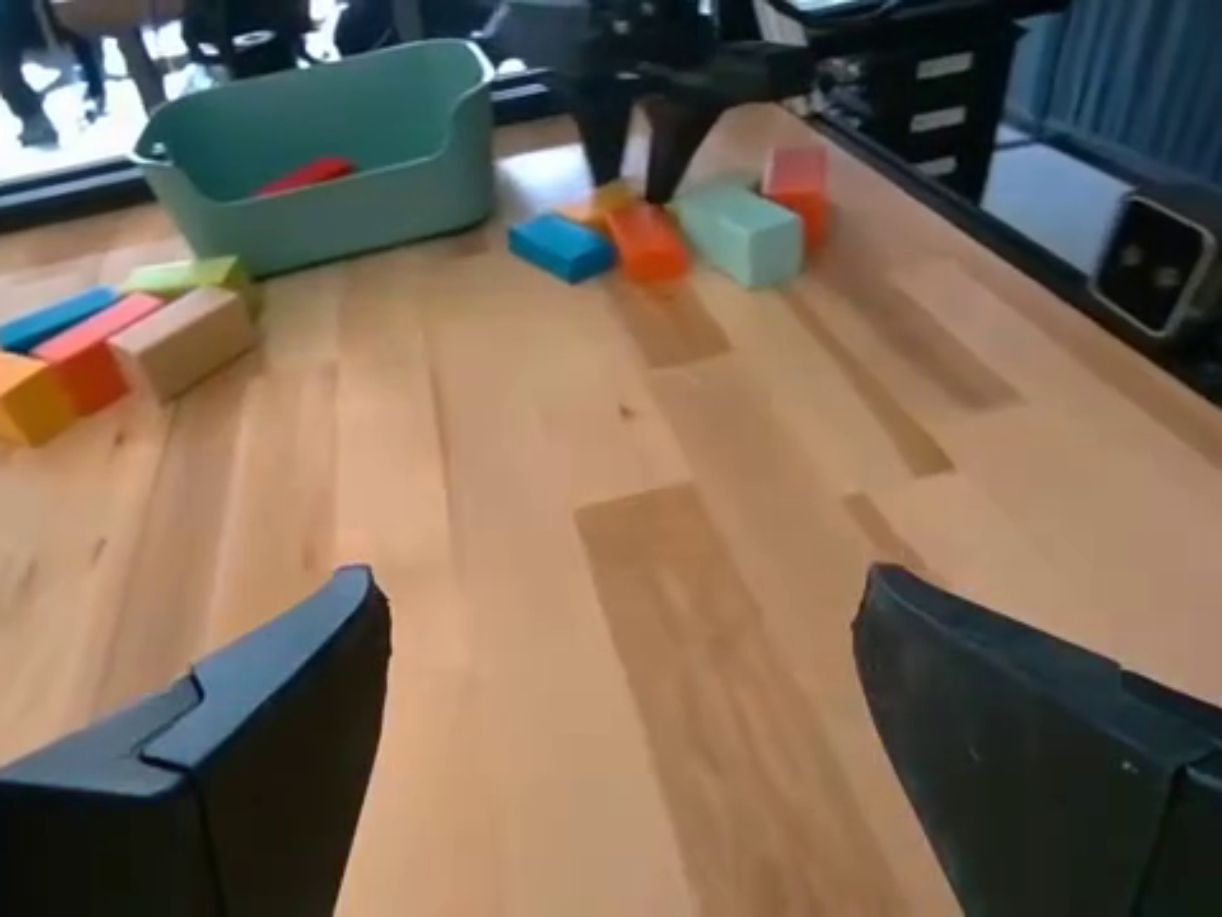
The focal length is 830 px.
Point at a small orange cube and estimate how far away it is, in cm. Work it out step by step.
Location: (653, 255)
Edge pixels: (619, 254), (678, 232)
Apparent size = √((678 - 619)² + (254 - 232)²) = 63 px
Real size ≈ 3.4 cm
Depth = focal length × real size / apparent size = 830 × 3.4 / 63 = 44.8 cm
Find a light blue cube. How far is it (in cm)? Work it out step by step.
Location: (744, 230)
Edge pixels: (721, 267), (756, 197)
Apparent size = √((756 - 721)² + (267 - 197)²) = 78 px
Real size ≈ 3.9 cm
Depth = focal length × real size / apparent size = 830 × 3.9 / 78 = 41.5 cm
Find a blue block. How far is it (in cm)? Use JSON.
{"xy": [563, 245], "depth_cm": 43.8}
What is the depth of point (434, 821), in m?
0.22
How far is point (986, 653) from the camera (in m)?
0.08
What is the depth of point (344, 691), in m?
0.09
